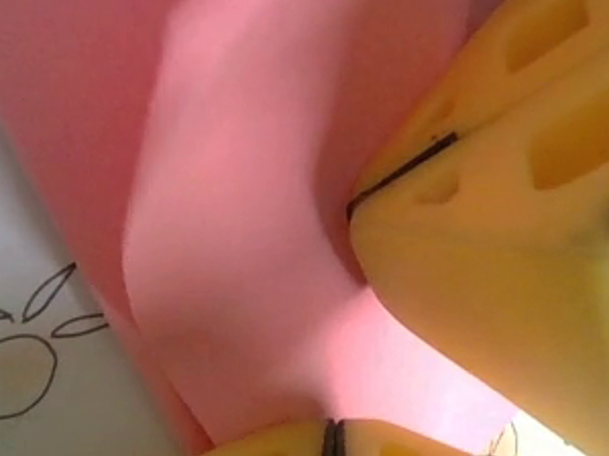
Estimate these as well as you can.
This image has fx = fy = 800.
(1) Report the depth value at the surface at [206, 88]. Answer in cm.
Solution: 7.8 cm.
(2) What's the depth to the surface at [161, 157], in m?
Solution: 0.078 m.
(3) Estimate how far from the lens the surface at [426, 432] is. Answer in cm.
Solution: 10.6 cm.
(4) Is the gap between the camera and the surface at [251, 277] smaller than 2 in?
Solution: No.
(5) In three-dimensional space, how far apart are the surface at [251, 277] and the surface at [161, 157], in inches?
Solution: 0.7 in.
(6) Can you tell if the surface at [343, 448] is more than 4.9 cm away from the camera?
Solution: Yes.
